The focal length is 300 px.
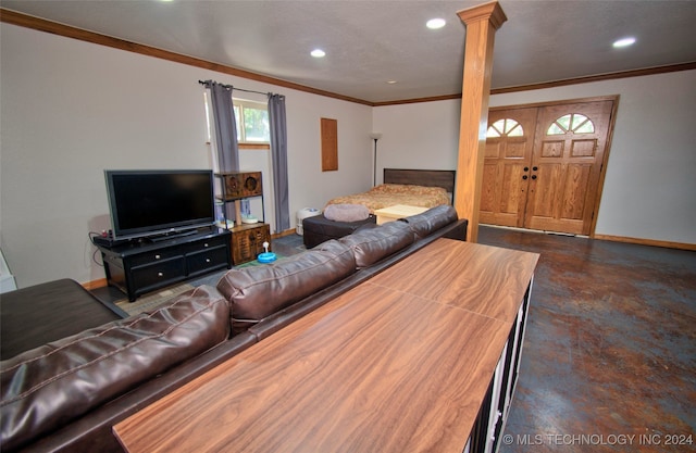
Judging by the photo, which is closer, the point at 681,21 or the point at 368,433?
the point at 368,433

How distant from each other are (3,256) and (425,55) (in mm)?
4557

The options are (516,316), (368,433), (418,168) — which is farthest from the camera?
(418,168)

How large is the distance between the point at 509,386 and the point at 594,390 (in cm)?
77

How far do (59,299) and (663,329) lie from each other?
4302 mm

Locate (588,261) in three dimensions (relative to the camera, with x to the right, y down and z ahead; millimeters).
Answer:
(3078, 445, 3887)

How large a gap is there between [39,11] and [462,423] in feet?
12.8

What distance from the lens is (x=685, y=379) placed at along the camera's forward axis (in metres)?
1.88

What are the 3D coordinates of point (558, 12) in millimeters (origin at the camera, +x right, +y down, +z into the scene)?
(1685, -1715, 2436)

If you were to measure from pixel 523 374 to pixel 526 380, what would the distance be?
0.06m

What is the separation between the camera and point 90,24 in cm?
269

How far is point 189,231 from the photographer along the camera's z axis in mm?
3457

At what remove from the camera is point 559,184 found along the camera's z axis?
502 centimetres

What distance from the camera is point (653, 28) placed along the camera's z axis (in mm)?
2779

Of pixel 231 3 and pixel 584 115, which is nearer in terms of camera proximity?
pixel 231 3

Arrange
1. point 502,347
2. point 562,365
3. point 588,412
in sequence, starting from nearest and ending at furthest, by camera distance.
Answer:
point 502,347 → point 588,412 → point 562,365

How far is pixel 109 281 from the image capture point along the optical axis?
3227 millimetres

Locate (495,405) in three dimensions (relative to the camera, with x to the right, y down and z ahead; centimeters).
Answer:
(55, 67, 114)

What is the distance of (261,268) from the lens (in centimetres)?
112

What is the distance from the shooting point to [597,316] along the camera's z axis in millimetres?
2594

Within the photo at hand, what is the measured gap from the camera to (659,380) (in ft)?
6.14

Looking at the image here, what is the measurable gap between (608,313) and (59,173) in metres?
5.13

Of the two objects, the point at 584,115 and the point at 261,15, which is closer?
the point at 261,15
